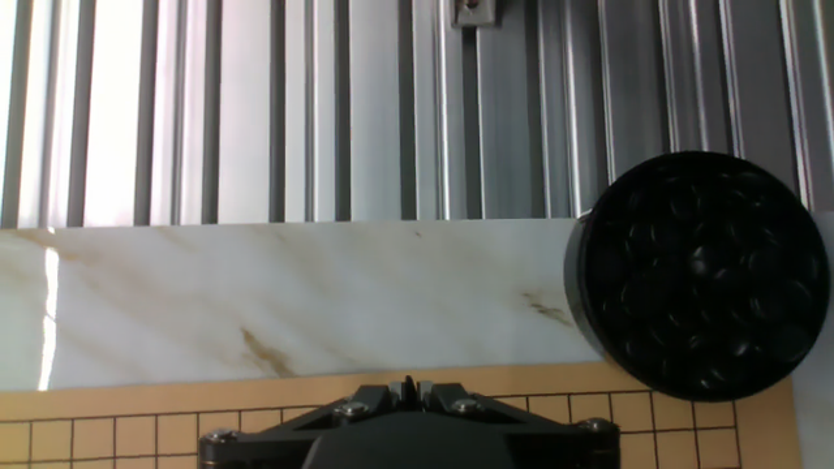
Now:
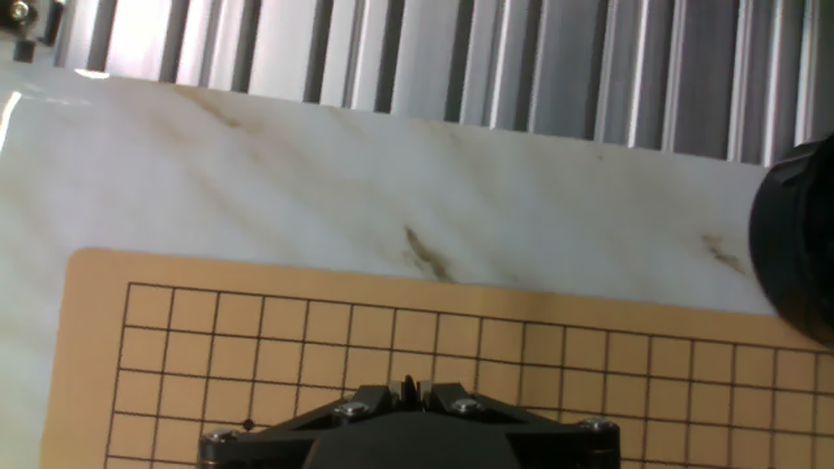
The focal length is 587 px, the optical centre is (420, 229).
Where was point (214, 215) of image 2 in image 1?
[61, 346]
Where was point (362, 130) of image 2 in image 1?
[192, 244]
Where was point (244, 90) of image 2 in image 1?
[79, 225]
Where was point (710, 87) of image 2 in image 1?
[513, 153]
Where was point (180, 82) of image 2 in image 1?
[21, 227]
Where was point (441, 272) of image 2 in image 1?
[280, 368]
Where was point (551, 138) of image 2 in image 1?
[373, 223]
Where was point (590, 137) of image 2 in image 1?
[407, 217]
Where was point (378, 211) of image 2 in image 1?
[214, 318]
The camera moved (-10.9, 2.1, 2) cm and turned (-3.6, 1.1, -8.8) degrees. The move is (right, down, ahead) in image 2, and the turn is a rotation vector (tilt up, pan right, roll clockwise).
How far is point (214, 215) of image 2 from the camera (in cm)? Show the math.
Match in image 1: (61, 346)
Lens distortion: small
Corrected for the turn = (61, 346) rotated by (3.6, -1.1, 8.8) degrees = (37, 252)
Disparity in x = 37 - 214 = -177 px
Pixels from centre = 37 - 420 = -383 px
Depth = (focal length · move right - pixels from centre · move ahead) / disparity = (587 · (-10.9) - (-383) · 2) / (-177) = (-6398.3 - (-766)) / (-177) = -5632.3 / (-177) = 31.8 cm
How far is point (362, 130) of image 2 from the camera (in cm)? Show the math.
Match in image 1: (192, 244)
Lens distortion: small
Corrected for the turn = (192, 244) rotated by (3.6, -1.1, 8.8) degrees = (182, 171)
Disparity in x = 182 - 362 = -180 px
Pixels from centre = 182 - 420 = -238 px
Depth = (focal length · move right - pixels from centre · move ahead) / disparity = (587 · (-10.9) - (-238) · 2) / (-180) = (-6398.3 - (-476)) / (-180) = -5922.3 / (-180) = 32.9 cm
